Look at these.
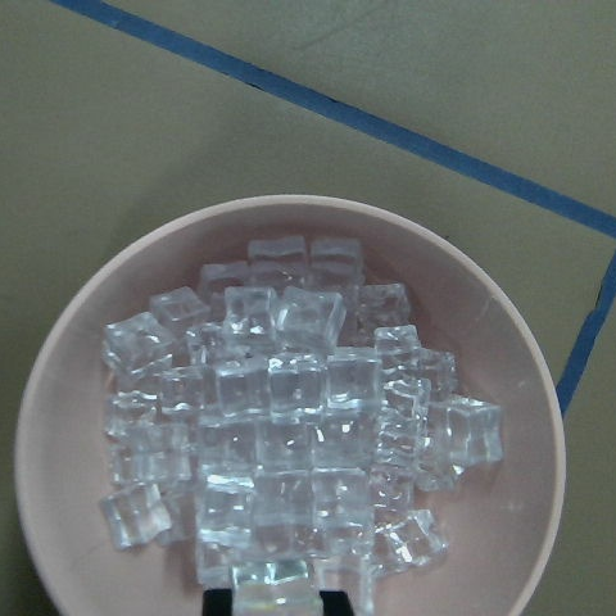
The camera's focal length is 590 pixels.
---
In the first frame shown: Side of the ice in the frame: left.
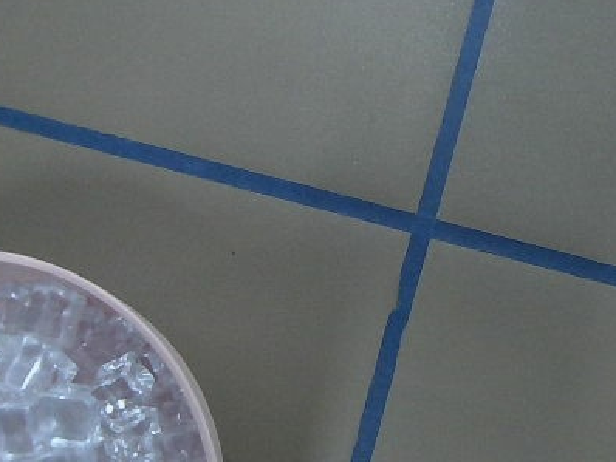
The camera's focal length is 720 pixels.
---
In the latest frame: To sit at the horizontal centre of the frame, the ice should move right.
